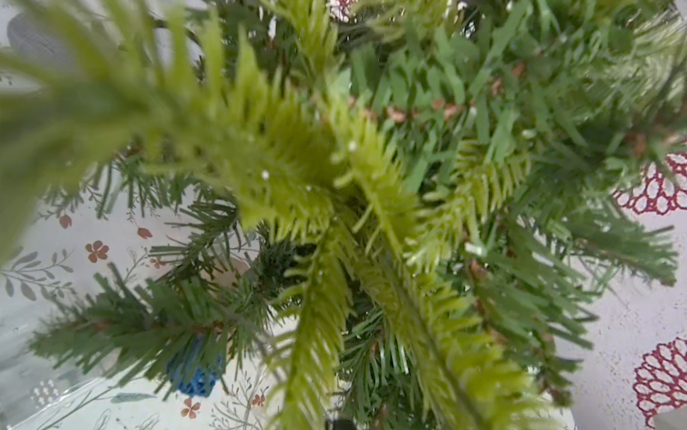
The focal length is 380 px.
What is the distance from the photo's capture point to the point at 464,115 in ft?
0.309

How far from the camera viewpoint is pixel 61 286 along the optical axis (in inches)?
10.87

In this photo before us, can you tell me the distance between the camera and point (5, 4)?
34.6 centimetres

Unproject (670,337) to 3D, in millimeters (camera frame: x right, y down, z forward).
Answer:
(535, 189, 628)

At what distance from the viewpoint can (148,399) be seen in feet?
0.899

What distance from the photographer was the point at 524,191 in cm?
11.0

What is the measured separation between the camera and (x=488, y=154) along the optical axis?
96 mm

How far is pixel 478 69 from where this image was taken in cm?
9.4

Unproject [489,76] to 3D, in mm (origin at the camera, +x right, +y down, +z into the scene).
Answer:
(35, -31, 94)

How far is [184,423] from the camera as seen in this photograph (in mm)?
281

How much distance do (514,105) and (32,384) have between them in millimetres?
309

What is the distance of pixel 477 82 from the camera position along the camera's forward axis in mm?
94

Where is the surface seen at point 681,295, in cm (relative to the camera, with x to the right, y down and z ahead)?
(54.9, 12.3, 62.5)
